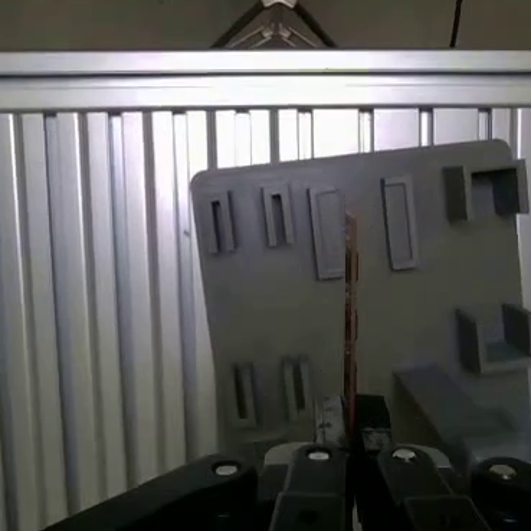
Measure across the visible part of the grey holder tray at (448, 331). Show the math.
True size ≈ 20.2 cm
Edges: (209, 320), (519, 299)
Size in pixels = √((519 − 209)² + (320 − 299)²) = 311 px
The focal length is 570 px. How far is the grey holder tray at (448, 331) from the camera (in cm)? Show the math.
Depth = focal length × true size / size in pixels = 570 × 20.2 / 311 = 37.0 cm
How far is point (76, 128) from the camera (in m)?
0.349
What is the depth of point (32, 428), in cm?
36.4
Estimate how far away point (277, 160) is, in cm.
36.0
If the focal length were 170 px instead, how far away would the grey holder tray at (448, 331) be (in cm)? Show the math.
Depth = focal length × true size / size in pixels = 170 × 20.2 / 311 = 11.0 cm
